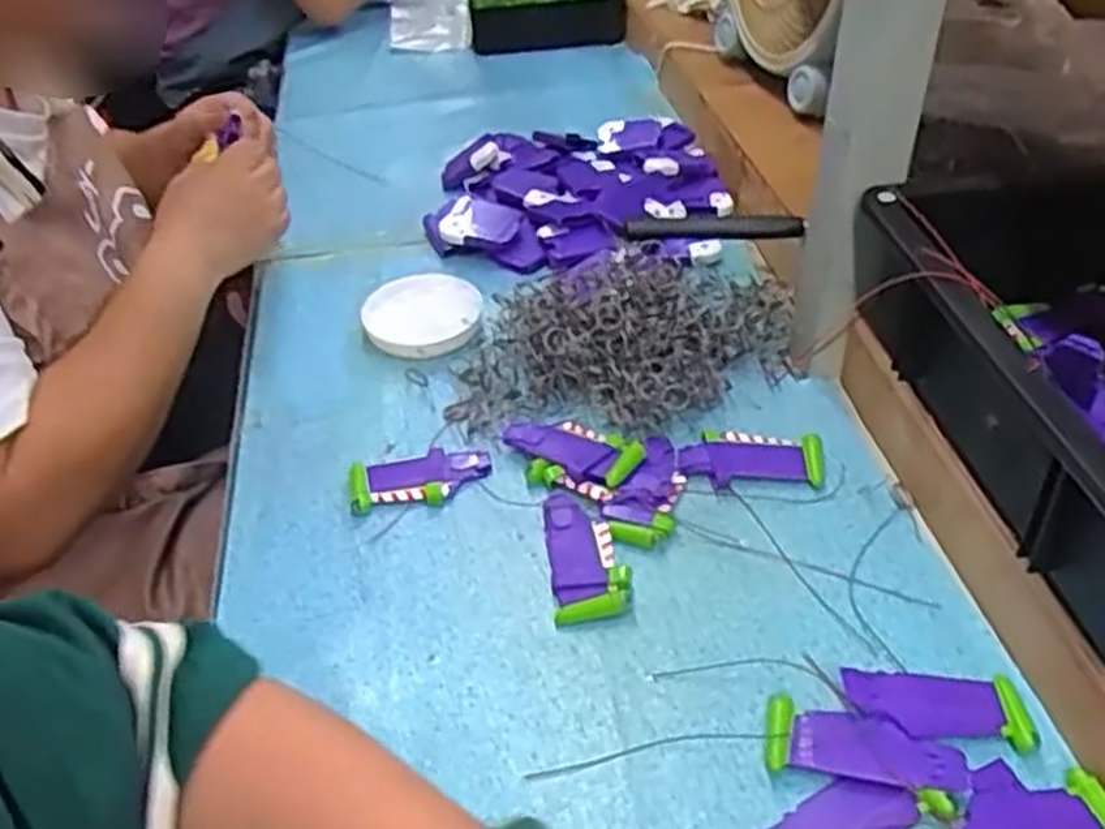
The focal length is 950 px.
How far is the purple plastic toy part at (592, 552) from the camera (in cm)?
55.5
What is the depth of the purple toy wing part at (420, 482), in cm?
60.8
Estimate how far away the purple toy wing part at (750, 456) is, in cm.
60.7
